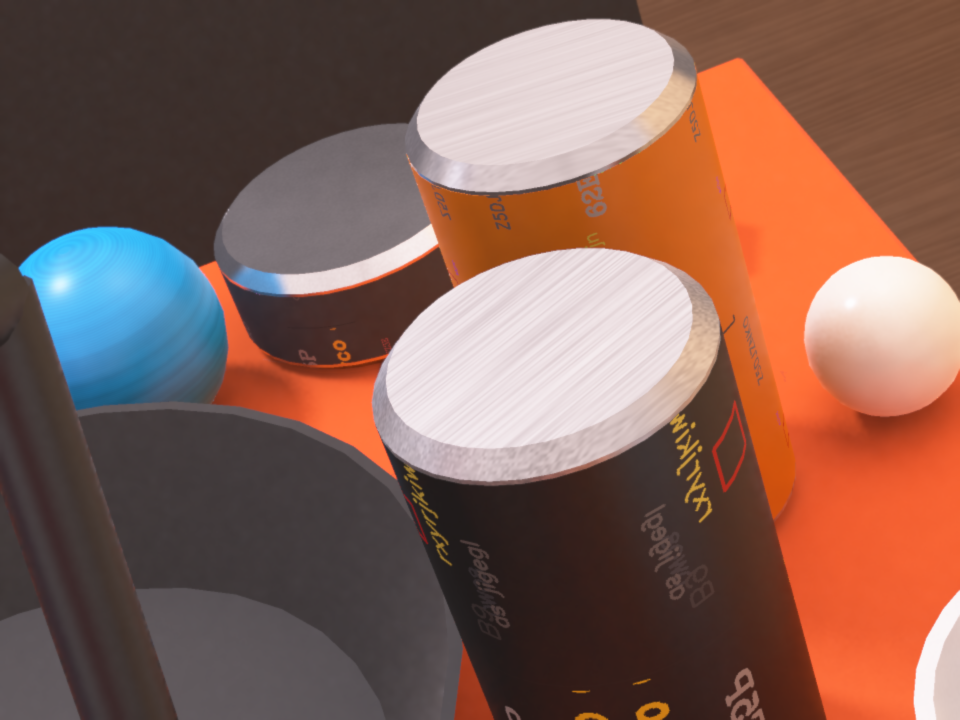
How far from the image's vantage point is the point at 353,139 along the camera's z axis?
64.5 cm

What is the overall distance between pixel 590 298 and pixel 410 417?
0.042 m

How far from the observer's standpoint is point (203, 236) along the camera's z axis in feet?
2.946

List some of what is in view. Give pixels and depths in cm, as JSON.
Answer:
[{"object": "ball", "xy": [130, 318], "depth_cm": 56.2}]

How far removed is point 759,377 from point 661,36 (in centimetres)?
8.3

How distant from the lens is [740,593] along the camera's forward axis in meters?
0.389

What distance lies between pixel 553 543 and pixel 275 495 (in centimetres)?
16.9

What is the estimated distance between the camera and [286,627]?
0.521m

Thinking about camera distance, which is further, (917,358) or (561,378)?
(917,358)

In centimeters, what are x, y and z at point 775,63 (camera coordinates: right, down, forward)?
(33.7, -33.8, 237.7)

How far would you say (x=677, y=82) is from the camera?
444 millimetres

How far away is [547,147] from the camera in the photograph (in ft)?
1.427

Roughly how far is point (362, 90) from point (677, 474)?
538 mm

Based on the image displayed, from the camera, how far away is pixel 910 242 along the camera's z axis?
2.036 m

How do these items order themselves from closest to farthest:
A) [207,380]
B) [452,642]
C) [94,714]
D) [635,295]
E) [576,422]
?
[94,714], [576,422], [635,295], [452,642], [207,380]

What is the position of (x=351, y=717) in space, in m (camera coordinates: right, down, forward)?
(-0.030, 0.084, 0.489)

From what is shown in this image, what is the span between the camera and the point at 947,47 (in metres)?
2.300

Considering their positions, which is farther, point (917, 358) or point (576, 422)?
point (917, 358)
